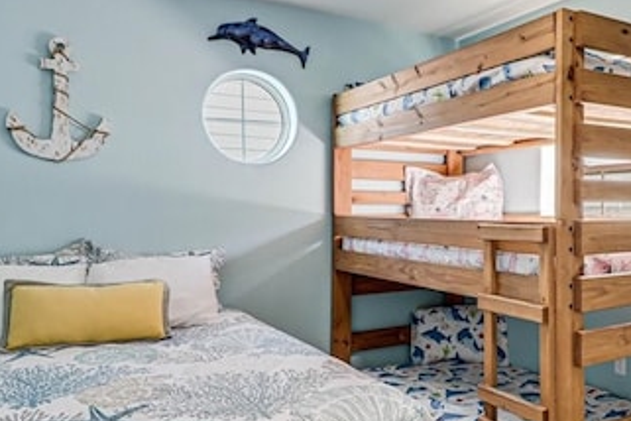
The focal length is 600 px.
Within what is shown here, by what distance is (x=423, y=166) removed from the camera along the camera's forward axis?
157 inches

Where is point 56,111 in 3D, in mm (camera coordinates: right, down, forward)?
(-1235, -482, 3225)

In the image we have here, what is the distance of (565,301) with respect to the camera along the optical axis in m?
2.03

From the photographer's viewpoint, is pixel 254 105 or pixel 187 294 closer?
pixel 187 294

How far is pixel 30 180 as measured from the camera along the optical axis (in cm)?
321

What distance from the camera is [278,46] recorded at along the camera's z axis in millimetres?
3635

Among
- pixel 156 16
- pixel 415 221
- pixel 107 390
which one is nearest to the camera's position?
pixel 107 390

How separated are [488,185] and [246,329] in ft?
5.26

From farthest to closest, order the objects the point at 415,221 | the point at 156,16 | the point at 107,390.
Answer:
the point at 156,16 → the point at 415,221 → the point at 107,390

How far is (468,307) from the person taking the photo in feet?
12.7

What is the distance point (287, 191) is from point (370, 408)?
2.08m

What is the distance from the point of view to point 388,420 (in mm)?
1754

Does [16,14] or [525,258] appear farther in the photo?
[16,14]

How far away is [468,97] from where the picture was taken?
8.20 ft

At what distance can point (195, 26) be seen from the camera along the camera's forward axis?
3494 mm

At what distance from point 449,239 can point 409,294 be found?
4.75 feet

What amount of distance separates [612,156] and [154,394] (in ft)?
5.78

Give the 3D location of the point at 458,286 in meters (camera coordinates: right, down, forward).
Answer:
(0.64, 0.33, 2.58)

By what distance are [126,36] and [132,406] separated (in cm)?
215

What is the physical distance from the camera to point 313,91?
12.3 feet

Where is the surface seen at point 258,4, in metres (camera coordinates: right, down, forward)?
(-0.30, -1.19, 3.62)

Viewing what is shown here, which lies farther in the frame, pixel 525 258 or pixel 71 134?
pixel 71 134

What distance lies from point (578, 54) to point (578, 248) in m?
0.69
